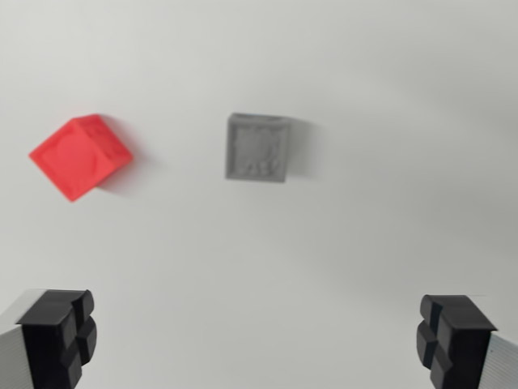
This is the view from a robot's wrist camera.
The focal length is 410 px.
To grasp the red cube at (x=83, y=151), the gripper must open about 2.8 inches.
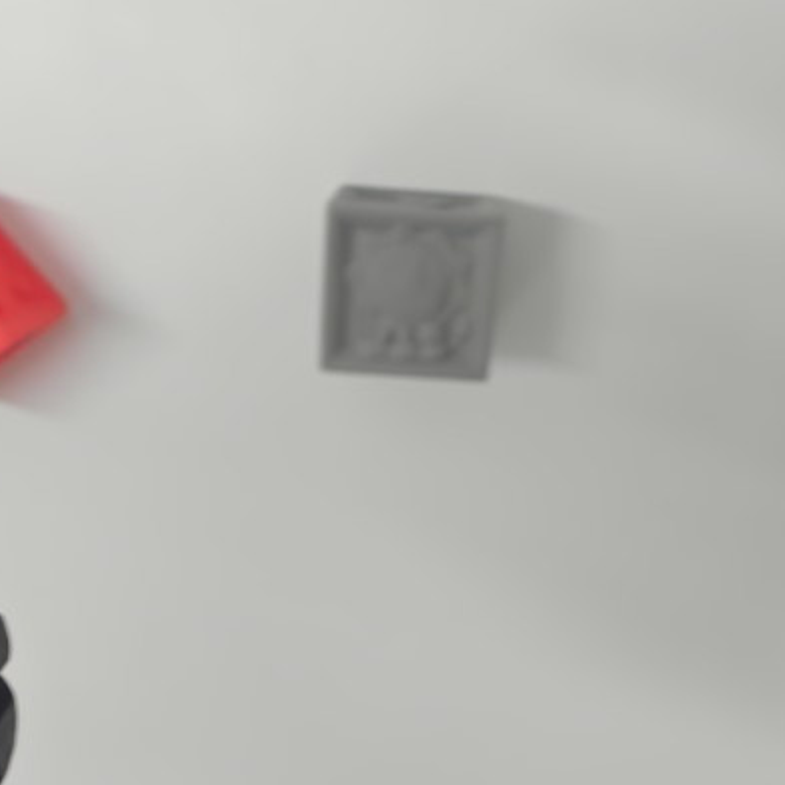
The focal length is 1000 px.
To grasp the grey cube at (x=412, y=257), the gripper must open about 2.1 inches.
